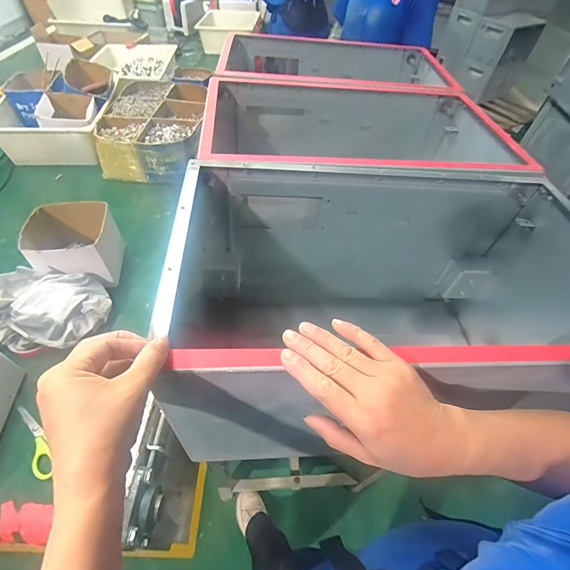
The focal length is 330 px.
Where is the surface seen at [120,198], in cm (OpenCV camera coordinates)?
(-45.2, -23.7, 89.6)

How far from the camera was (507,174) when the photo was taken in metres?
0.50

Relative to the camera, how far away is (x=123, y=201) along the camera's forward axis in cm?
89.7

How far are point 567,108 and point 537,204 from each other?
1558 mm

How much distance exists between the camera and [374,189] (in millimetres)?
485

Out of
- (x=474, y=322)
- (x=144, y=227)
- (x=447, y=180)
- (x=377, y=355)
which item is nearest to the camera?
(x=377, y=355)

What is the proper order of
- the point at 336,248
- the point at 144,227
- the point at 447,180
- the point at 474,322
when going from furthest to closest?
the point at 144,227
the point at 474,322
the point at 336,248
the point at 447,180

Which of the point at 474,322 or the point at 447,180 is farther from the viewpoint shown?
the point at 474,322

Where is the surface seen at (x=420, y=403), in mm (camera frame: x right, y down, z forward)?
(99, 86, 238)

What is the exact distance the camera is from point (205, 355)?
0.846 feet

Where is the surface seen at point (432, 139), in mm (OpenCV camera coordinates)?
(334, -330, 741)

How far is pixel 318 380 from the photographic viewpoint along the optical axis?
241 mm

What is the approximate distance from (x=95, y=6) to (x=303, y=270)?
1.75 meters

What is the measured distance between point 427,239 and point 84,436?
57.5 centimetres

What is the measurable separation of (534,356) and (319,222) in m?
0.33

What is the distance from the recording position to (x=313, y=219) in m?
0.52

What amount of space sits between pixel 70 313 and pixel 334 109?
2.139 feet

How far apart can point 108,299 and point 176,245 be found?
378 millimetres

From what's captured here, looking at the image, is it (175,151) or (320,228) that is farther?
(175,151)

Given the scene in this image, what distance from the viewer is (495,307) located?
0.63 m

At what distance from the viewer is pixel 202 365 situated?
0.25 metres

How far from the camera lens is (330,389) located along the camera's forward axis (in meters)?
0.24

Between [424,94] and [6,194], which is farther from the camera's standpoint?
[6,194]
